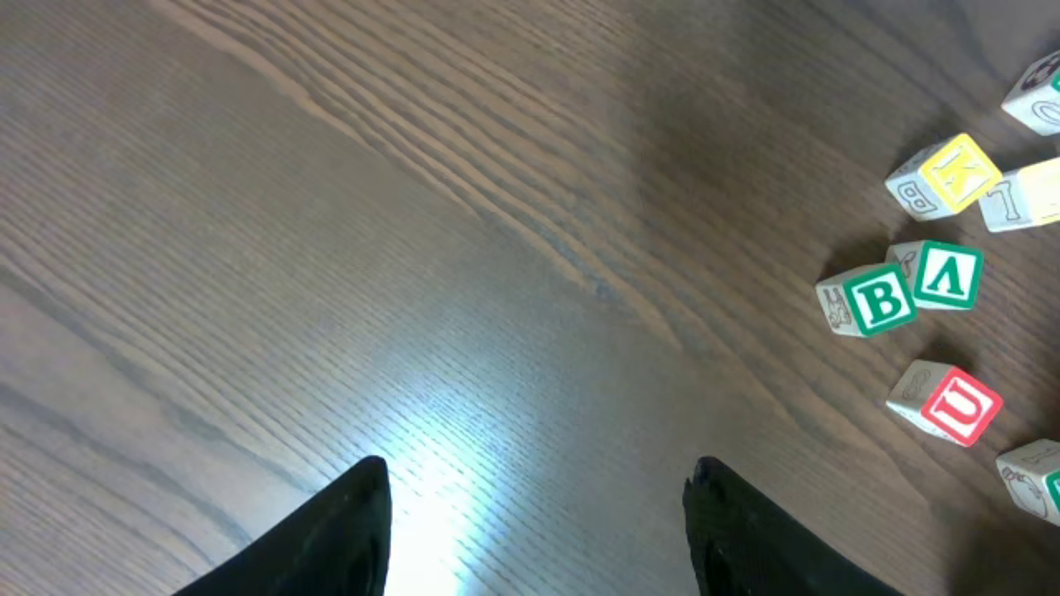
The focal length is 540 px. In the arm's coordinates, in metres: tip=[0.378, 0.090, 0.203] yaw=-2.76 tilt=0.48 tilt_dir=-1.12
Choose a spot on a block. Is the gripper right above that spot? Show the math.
Block: at (951, 406)
Where the gripper would land: (545, 368)
Gap right in the picture: about 0.203 m
Gap up in the picture: about -0.013 m
Picture right, in the arm's axes = (cos(yaw), sin(yaw)) = (cos(-2.76), sin(-2.76)) = (-0.928, -0.372)
Picture up, in the arm's axes = (-sin(yaw), cos(yaw)) = (0.372, -0.928)
Move = gap right * picture right + gap up * picture up = 0.203 * (-0.928, -0.372) + (-0.013) * (0.372, -0.928) = (-0.193, -0.063) m
New position = tip + move = (0.378, 0.090) + (-0.193, -0.063) = (0.185, 0.027) m
Distance to move = sqrt((-0.193)^2 + (-0.063)^2) = 0.203 m
Lined up (within 0.02 m)? 0.203 >= 0.02, so no
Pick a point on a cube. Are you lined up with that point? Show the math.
Cube: at (948, 174)
Where the gripper would land: (545, 368)
Gap right in the picture: about 0.199 m
Gap up in the picture: about 0.102 m
Picture right, in the arm's axes = (cos(yaw), sin(yaw)) = (cos(-2.76), sin(-2.76)) = (-0.928, -0.372)
Picture up, in the arm's axes = (-sin(yaw), cos(yaw)) = (0.372, -0.928)
Move = gap right * picture right + gap up * picture up = 0.199 * (-0.928, -0.372) + 0.102 * (0.372, -0.928) = (-0.147, -0.169) m
New position = tip + move = (0.378, 0.090) + (-0.147, -0.169) = (0.231, -0.079) m
Distance to move = sqrt((-0.147)^2 + (-0.169)^2) = 0.224 m
Lined up (within 0.02 m)? 0.224 >= 0.02, so no
